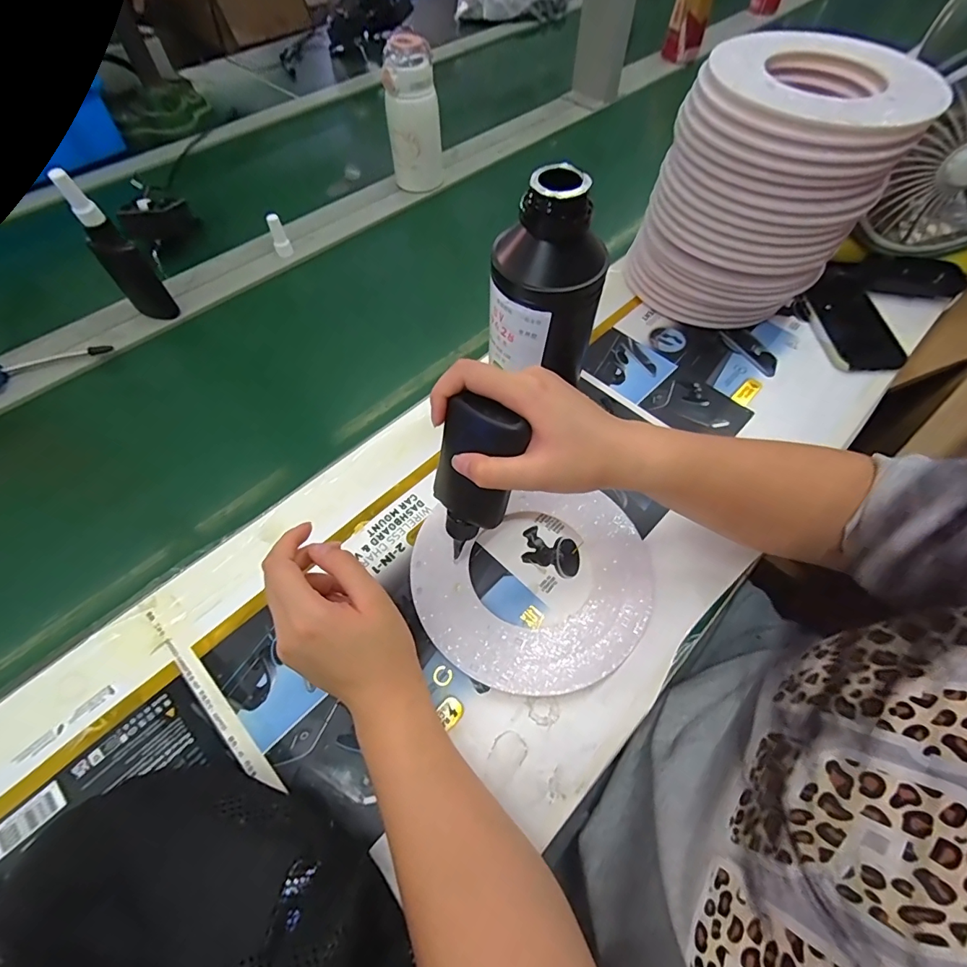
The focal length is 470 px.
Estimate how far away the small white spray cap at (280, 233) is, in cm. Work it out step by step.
Opposite edges: (268, 214), (288, 257)
Physical size ≈ 6.2 cm
Size in the image = √((288 − 268)² + (257 − 214)²) = 47 px
Depth = focal length × physical size / size in the image = 470 × 6.2 / 47 = 62.0 cm
